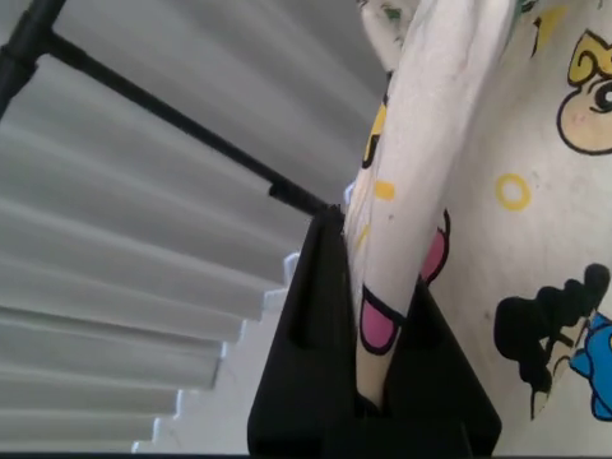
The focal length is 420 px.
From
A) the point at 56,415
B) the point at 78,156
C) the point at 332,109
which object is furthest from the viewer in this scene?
the point at 56,415

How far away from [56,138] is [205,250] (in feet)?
1.85

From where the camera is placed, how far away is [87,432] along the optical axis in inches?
68.48

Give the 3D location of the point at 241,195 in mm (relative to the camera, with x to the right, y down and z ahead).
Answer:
(-214, -113, 1393)

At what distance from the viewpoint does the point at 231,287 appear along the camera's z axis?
1569 millimetres

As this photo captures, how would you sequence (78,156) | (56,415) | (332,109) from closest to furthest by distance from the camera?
(78,156) → (332,109) → (56,415)

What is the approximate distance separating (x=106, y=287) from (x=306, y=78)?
908 millimetres

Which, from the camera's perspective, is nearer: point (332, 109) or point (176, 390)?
point (332, 109)

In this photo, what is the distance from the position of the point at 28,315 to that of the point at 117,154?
60.7 centimetres

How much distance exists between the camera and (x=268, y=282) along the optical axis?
1.63 m

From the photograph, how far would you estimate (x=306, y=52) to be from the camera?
1186mm

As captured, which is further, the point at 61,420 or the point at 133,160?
the point at 61,420

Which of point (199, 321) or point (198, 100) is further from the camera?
point (199, 321)

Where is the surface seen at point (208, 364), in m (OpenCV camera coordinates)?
(-0.412, 0.571, 1.754)

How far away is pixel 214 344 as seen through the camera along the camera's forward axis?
5.678 ft

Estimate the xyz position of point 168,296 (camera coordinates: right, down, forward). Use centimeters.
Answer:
(-47.8, 23.5, 145.2)

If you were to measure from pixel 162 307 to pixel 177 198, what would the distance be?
0.43 m

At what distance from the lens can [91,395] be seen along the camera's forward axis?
1609mm

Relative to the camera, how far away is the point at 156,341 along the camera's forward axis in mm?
1588

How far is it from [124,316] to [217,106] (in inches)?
30.91

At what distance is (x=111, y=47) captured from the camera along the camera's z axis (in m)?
0.99

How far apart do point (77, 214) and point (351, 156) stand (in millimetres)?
892

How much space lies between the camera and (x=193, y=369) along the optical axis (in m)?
1.71
